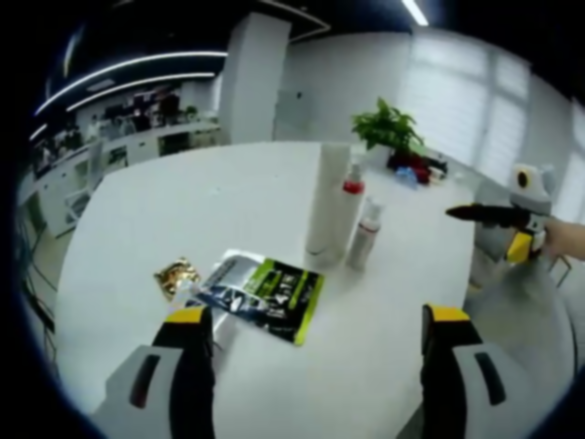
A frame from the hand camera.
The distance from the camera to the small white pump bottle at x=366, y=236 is 26.4 cm.
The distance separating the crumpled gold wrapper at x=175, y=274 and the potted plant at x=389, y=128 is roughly 104.2 cm.
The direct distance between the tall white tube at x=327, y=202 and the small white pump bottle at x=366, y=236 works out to 7.7 cm.
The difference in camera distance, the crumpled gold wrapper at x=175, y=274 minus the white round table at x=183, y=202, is -16.5 cm.
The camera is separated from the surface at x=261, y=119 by 246.6 cm.
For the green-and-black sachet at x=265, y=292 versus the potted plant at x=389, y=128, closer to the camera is the green-and-black sachet.
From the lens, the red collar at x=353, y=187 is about 26.3 cm away.
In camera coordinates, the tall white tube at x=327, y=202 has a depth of 23.5 cm.
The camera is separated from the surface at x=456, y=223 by 54.1 cm.
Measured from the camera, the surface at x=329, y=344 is 19.5 cm away.
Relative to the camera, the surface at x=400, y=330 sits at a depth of 21.6 cm.
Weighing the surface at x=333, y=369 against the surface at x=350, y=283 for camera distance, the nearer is the surface at x=333, y=369.
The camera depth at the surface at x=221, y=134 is 242.9 cm.
